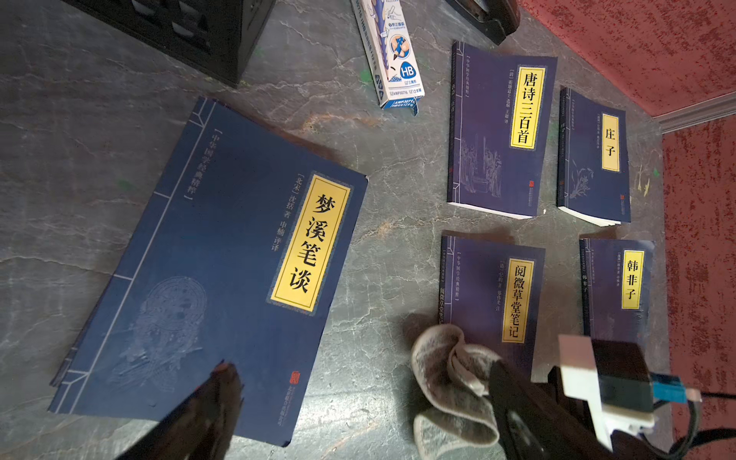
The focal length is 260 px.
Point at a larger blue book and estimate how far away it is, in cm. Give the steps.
Position in the image: (223, 271)
Edges: (125, 251), (317, 349)
Apparent size = sqrt((317 - 125)^2 + (349 - 251)^2) = 216 px
Actual size: about 13.0 cm
Depth = focal length * actual size / apparent size = 260 * 13.0 / 216 = 15.6 cm
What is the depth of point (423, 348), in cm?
23.9
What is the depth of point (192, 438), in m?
0.07
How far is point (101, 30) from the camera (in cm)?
16.9
